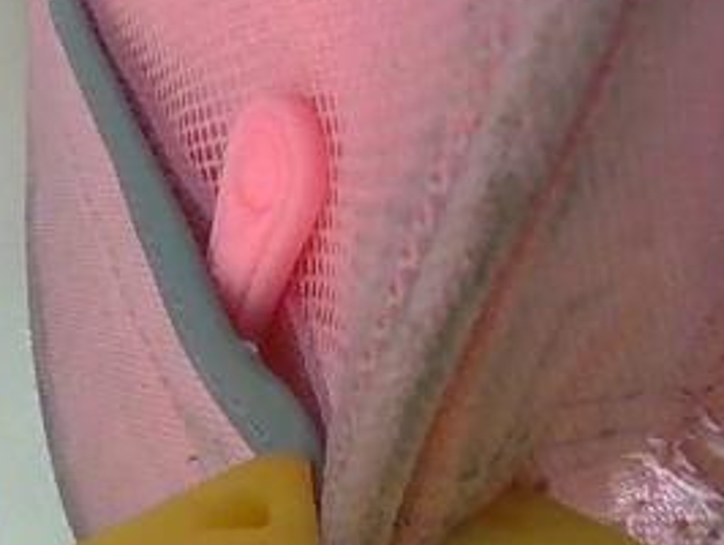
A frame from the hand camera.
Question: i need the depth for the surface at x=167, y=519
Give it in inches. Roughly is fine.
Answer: 3 inches

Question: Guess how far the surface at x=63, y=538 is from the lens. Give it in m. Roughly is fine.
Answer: 0.82 metres

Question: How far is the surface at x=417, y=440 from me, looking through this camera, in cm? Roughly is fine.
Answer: 8 centimetres

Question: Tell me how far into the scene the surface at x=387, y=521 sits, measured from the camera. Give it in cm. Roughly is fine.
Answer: 8 centimetres

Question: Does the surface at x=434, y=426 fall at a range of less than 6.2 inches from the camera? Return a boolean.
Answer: true

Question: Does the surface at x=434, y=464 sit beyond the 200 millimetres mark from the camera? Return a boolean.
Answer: false

